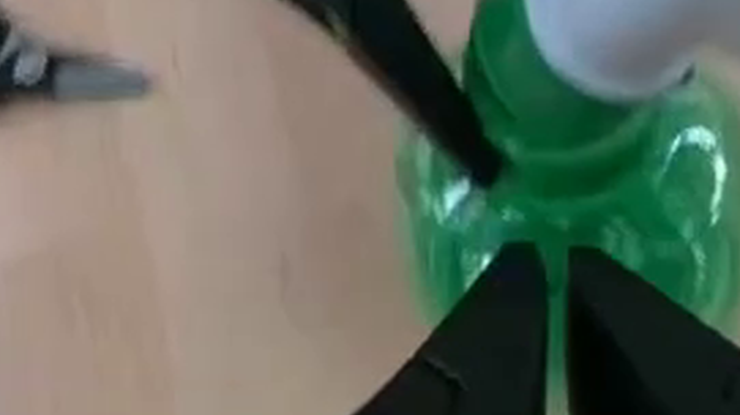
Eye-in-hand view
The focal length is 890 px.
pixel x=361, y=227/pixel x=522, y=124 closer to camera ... Pixel x=522, y=124.
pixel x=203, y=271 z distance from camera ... 25 cm.
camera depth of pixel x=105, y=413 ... 24 cm.
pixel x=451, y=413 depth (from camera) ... 7 cm.
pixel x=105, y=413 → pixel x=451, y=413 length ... 19 cm.
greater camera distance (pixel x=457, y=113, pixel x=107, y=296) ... Pixel x=107, y=296.
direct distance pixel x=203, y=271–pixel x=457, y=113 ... 13 cm.
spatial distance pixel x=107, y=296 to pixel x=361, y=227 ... 7 cm.
